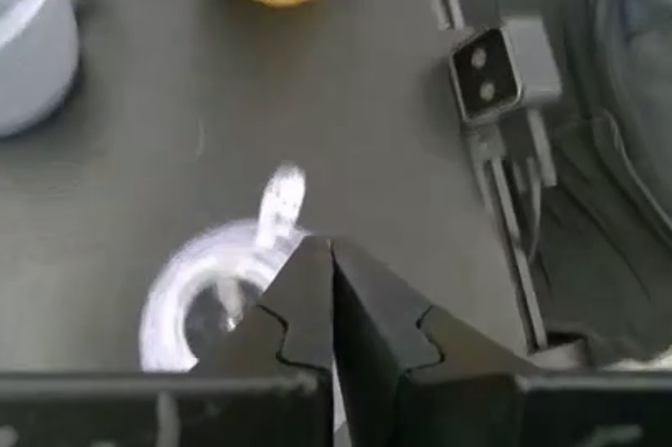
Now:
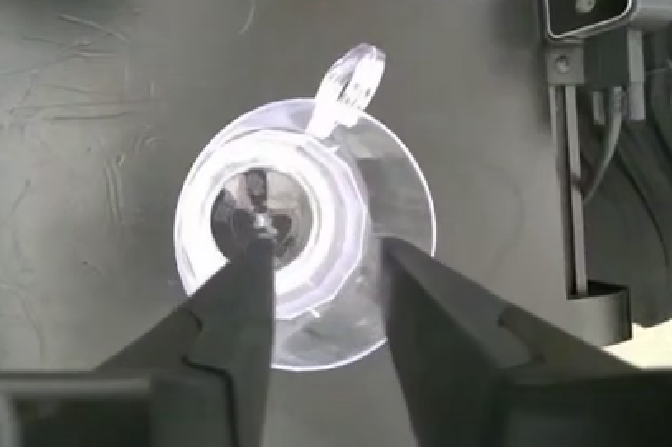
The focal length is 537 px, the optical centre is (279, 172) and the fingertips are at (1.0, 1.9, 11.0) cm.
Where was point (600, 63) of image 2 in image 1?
[513, 137]
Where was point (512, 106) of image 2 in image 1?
[451, 183]
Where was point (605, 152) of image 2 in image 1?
[533, 215]
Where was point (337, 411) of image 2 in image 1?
out of view
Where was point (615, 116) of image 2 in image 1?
[533, 183]
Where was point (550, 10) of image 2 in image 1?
[463, 99]
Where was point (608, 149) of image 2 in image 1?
[535, 212]
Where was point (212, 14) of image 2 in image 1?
[166, 146]
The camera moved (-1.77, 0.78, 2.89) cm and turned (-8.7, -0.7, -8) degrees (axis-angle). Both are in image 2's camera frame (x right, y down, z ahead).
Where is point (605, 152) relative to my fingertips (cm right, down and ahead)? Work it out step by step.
In image 1: (533, 215)
Lens distortion: small
Without the rotation = (533, 215) rotated by (8.7, 0.7, 8) degrees = (537, 169)
Parallax in x = 537 - 605 = -68 px
Pixels from centre = 537 - 279 = 258 px
Depth = (focal length * move right - pixels from centre * move ahead) / parallax = (537 * (-1.77) - 258 * 2.89) / (-68) = (-950.49 - 745.62) / (-68) = -1696.11 / (-68) = 24.9 cm
Right of the camera = (x - centre x) * depth / focal length = (605 - 279) * 24.9 / 537 = 15.1 cm
Down from the camera = (y - centre y) * depth / focal length = (152 - 172) * 24.9 / 537 = -0.9 cm
Offset = (right, down, depth) - fingertips = (15.1, -0.9, 24.9) - (1.0, 1.9, 11.0) = (14.1, -2.8, 13.9) cm
Between the fingers? no
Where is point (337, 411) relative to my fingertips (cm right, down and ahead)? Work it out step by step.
In image 1: out of view, so can't triangulate
Depth by eye ~ 21.7 cm
Right of the camera = (x - centre x) * depth / focal length = (337 - 279) * 21.7 / 537 = 2.3 cm
Down from the camera = (y - centre y) * depth / focal length = (411 - 172) * 21.7 / 537 = 9.7 cm
Offset = (right, down, depth) - fingertips = (2.3, 9.7, 21.7) - (1.0, 1.9, 11.0) = (1.3, 7.8, 10.7) cm
Between the fingers? no
